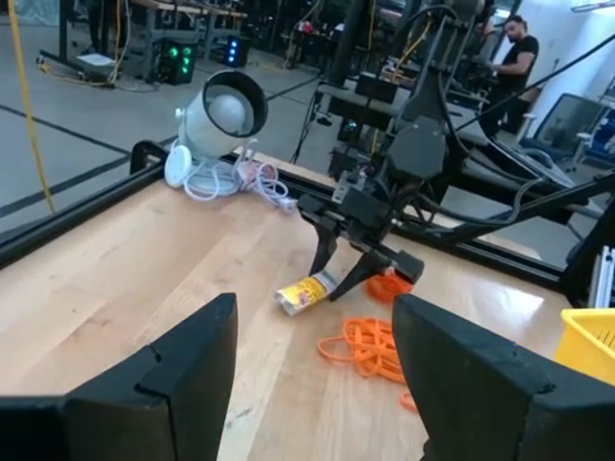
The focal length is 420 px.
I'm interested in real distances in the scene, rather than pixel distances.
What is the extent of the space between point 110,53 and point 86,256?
16.172ft

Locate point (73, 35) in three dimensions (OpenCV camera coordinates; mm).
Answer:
(-2667, -2231, 4537)

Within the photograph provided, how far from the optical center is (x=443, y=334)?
0.081 m

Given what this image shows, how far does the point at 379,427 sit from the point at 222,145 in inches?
18.07

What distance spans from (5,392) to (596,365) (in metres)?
0.381

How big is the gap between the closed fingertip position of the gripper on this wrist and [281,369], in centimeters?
32.1

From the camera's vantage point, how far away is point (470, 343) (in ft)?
0.251

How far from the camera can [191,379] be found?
0.066 metres

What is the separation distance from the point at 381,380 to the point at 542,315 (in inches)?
14.69

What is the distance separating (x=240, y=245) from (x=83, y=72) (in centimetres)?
444.2

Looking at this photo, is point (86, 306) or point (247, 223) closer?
point (86, 306)

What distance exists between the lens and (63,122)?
304.0cm

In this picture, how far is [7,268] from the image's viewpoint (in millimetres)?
408

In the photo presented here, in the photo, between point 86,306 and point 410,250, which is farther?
point 410,250

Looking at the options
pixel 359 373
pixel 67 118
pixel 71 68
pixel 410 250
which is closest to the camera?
pixel 359 373

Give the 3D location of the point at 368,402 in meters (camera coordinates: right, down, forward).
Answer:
(0.058, 0.167, 0.405)

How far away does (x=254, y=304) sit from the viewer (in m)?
0.482

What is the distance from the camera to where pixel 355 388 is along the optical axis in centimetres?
41.6

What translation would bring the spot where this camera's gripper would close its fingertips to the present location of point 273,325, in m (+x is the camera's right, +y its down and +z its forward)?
(-0.041, 0.086, 0.349)

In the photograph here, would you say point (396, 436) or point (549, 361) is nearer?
point (549, 361)

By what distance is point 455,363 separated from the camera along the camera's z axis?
0.254 feet

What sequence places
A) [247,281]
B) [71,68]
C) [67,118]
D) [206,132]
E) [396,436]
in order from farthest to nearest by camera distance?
[71,68] → [67,118] → [206,132] → [247,281] → [396,436]

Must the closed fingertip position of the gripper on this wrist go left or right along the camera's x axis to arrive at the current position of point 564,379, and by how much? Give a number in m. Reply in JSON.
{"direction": "right", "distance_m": 0.036}

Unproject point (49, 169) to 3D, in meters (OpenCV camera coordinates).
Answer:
(-1.538, -0.363, 2.359)

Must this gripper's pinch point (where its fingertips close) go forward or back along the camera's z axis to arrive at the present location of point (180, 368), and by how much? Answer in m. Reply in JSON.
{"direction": "back", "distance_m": 0.045}

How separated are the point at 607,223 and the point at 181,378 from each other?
814 millimetres

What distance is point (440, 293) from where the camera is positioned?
634 mm
